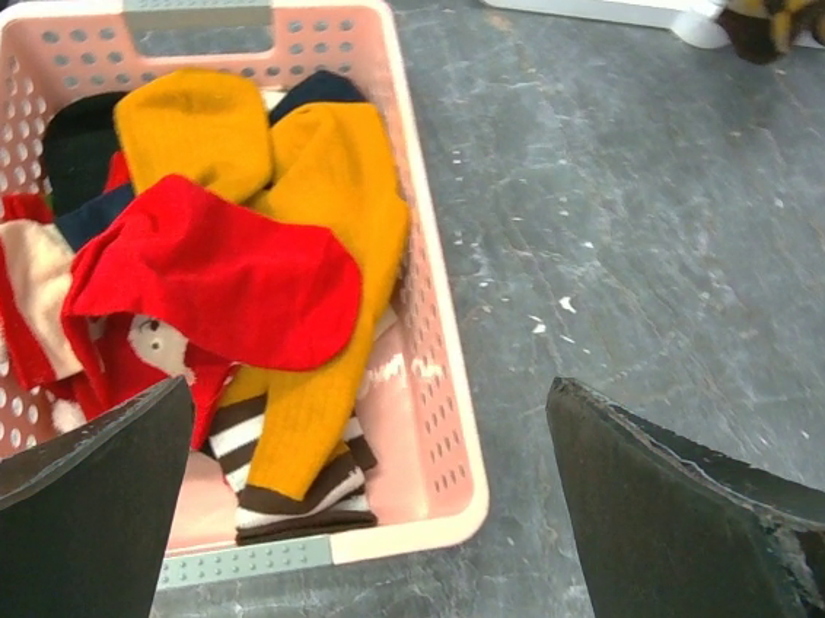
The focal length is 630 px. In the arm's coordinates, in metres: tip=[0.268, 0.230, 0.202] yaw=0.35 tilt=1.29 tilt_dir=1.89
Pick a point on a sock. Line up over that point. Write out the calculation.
Sock: pixel (191, 117)
Spot straight below the gripper: (332, 491)
Gap right in the image ~ -0.087 m
Gap up in the image ~ 0.207 m
Image right, in the arm's axes = (cos(yaw), sin(yaw)) = (cos(0.35), sin(0.35)) = (0.939, 0.343)
Image up, in the arm's axes = (-sin(yaw), cos(yaw)) = (-0.343, 0.939)
Move = gap right * image right + gap up * image up = -0.087 * (0.939, 0.343) + 0.207 * (-0.343, 0.939) = (-0.153, 0.165) m
Target = tip + move = (0.268, 0.230) + (-0.153, 0.165) = (0.115, 0.395) m
Length of the move = sqrt((-0.153)**2 + 0.165**2) = 0.225 m
Lined up before moving (within 0.02 m)? 0.225 >= 0.02, so no
